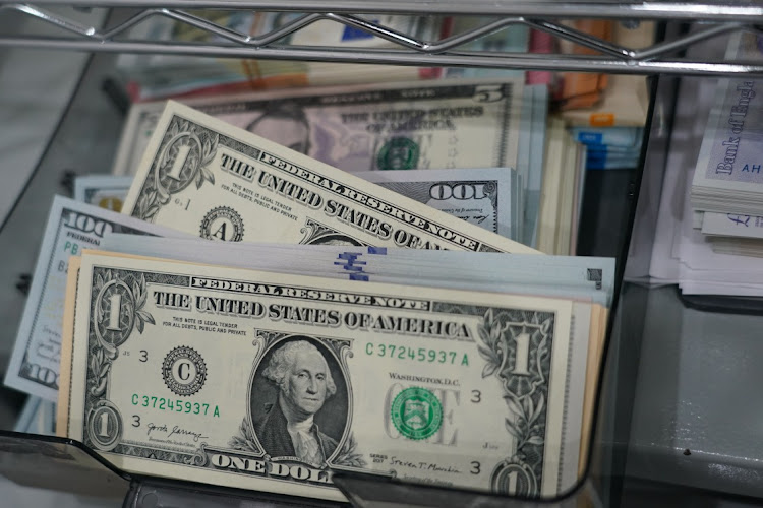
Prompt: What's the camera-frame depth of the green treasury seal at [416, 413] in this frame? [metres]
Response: roughly 0.314 metres

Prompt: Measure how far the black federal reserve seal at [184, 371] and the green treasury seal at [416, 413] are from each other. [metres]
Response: roughly 0.073 metres

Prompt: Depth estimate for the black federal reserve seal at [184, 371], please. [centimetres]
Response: roughly 32.9 centimetres

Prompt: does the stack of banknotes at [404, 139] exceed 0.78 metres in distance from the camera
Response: no

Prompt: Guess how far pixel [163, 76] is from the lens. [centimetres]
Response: roughly 42.2 centimetres

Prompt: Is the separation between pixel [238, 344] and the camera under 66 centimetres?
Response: yes

